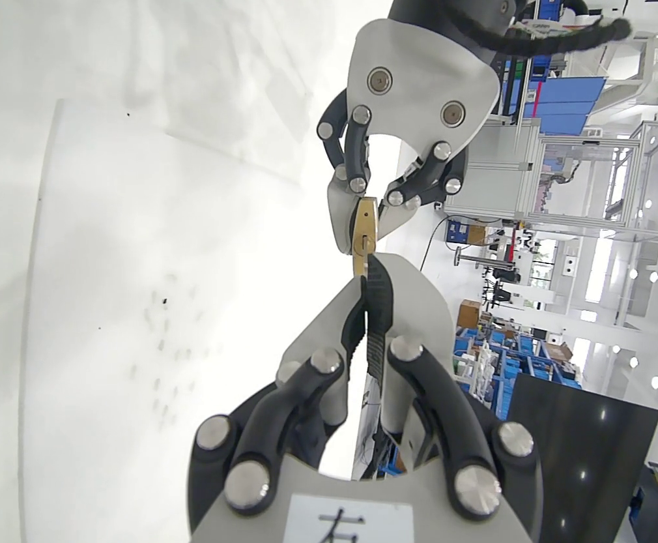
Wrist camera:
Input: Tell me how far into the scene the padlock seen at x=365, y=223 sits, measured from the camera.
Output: approx. 19.1 cm
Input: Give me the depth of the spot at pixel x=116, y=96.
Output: approx. 18.5 cm
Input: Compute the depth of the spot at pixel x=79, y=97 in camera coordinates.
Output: approx. 17.1 cm
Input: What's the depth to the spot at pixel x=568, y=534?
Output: approx. 160.0 cm
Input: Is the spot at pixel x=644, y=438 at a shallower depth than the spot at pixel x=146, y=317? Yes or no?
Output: no
